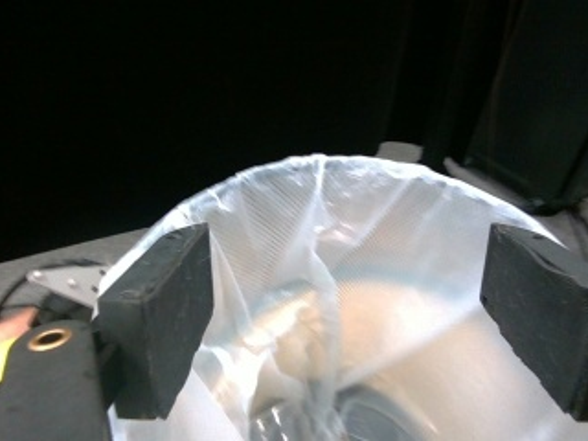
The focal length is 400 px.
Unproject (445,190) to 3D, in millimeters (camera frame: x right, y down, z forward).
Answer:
(98, -20, 253)

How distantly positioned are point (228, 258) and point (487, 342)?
0.573 feet

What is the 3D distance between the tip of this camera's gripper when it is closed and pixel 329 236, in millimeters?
175

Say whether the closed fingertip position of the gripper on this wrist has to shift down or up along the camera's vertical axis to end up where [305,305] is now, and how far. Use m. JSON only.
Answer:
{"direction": "down", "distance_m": 0.059}

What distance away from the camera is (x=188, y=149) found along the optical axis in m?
1.232

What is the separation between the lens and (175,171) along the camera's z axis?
1.259m

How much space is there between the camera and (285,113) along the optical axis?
132.0cm

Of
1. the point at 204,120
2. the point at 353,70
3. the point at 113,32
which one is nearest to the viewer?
the point at 113,32

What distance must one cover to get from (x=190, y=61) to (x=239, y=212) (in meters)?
0.953

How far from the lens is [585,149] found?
1.394 meters

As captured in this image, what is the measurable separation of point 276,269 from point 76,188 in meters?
1.052

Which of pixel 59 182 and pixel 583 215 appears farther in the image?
pixel 583 215

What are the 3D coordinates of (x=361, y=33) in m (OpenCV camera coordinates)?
(0.218, -0.602, 1.275)

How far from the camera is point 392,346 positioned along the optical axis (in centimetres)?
30.9

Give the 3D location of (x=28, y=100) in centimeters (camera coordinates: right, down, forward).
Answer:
(-62.2, -28.3, 95.9)

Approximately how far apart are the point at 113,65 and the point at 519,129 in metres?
1.390

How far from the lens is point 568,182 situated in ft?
4.878

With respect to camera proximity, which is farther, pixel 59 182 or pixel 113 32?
pixel 59 182

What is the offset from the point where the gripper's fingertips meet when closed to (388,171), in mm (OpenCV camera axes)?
(50, -39, 154)

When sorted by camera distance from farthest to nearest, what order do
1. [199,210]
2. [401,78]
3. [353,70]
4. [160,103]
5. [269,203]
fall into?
[401,78], [353,70], [160,103], [269,203], [199,210]

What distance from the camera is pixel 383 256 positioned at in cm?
28.9

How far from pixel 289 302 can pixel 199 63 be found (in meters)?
0.961

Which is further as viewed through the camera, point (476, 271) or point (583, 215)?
point (583, 215)

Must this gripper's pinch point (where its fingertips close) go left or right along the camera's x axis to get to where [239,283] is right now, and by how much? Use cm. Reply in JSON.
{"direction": "left", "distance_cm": 5.0}

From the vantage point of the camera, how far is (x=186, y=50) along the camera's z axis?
1057 mm

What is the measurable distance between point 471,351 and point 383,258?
3.36 inches

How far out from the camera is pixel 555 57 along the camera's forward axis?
128.0 cm
